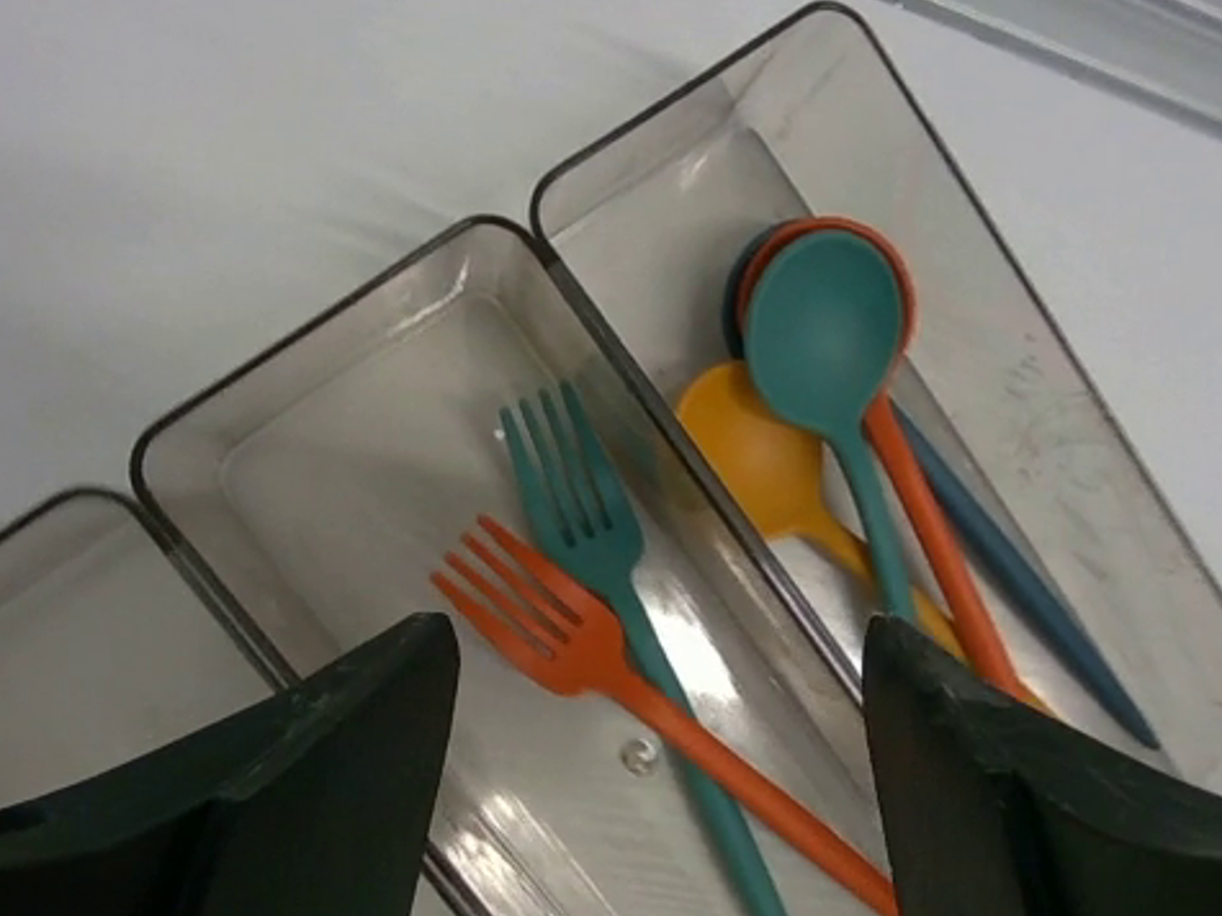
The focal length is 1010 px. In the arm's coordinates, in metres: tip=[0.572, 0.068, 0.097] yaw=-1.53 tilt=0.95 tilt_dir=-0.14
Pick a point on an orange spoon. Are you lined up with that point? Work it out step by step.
Orange spoon: at (930, 539)
Going straight down, the gripper lands at: (579, 612)
Gap right in the picture ~ 0.084 m
Gap up in the picture ~ 0.017 m
Picture right, in the arm's axes = (cos(yaw), sin(yaw)) = (cos(-1.53), sin(-1.53)) = (0.041, -0.999)
Picture up, in the arm's axes = (-sin(yaw), cos(yaw)) = (0.999, 0.041)
Move = gap right * picture right + gap up * picture up = 0.084 * (0.041, -0.999) + 0.017 * (0.999, 0.041) = (0.020, -0.083) m
Goal = tip + move = (0.572, 0.068) + (0.020, -0.083) = (0.592, -0.015) m
Distance to move = sqrt(0.020**2 + (-0.083)**2) = 0.085 m
Lined up (within 0.02 m)? 0.085 >= 0.02, so no
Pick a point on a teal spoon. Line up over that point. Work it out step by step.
Teal spoon: at (829, 343)
Going straight down, the gripper lands at: (579, 612)
Gap right in the picture ~ 0.055 m
Gap up in the picture ~ 0.061 m
Picture right, in the arm's axes = (cos(yaw), sin(yaw)) = (cos(-1.53), sin(-1.53)) = (0.041, -0.999)
Picture up, in the arm's axes = (-sin(yaw), cos(yaw)) = (0.999, 0.041)
Move = gap right * picture right + gap up * picture up = 0.055 * (0.041, -0.999) + 0.061 * (0.999, 0.041) = (0.063, -0.052) m
Goal = tip + move = (0.572, 0.068) + (0.063, -0.052) = (0.635, 0.016) m
Distance to move = sqrt(0.063**2 + (-0.052)**2) = 0.082 m
Lined up before moving (within 0.02 m)? 0.082 >= 0.02, so no
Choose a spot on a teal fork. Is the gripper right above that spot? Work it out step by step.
Teal fork: at (572, 485)
Going straight down, the gripper lands at: (579, 612)
Gap right in the picture ~ -0.002 m
Gap up in the picture ~ 0.029 m
Picture right, in the arm's axes = (cos(yaw), sin(yaw)) = (cos(-1.53), sin(-1.53)) = (0.041, -0.999)
Picture up, in the arm's axes = (-sin(yaw), cos(yaw)) = (0.999, 0.041)
Move = gap right * picture right + gap up * picture up = -0.002 * (0.041, -0.999) + 0.029 * (0.999, 0.041) = (0.029, 0.003) m
Goal = tip + move = (0.572, 0.068) + (0.029, 0.003) = (0.601, 0.071) m
Distance to move = sqrt(0.029**2 + 0.003**2) = 0.029 m
Lined up (within 0.02 m)? 0.029 >= 0.02, so no
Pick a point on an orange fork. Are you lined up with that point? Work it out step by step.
Orange fork: at (752, 793)
Going straight down, the gripper lands at: (579, 612)
Gap right in the picture ~ 0.042 m
Gap up in the picture ~ -0.045 m
Picture right, in the arm's axes = (cos(yaw), sin(yaw)) = (cos(-1.53), sin(-1.53)) = (0.041, -0.999)
Picture up, in the arm's axes = (-sin(yaw), cos(yaw)) = (0.999, 0.041)
Move = gap right * picture right + gap up * picture up = 0.042 * (0.041, -0.999) + (-0.045) * (0.999, 0.041) = (-0.043, -0.044) m
Goal = tip + move = (0.572, 0.068) + (-0.043, -0.044) = (0.529, 0.024) m
Distance to move = sqrt((-0.043)**2 + (-0.044)**2) = 0.062 m
Lined up (within 0.02 m)? 0.062 >= 0.02, so no
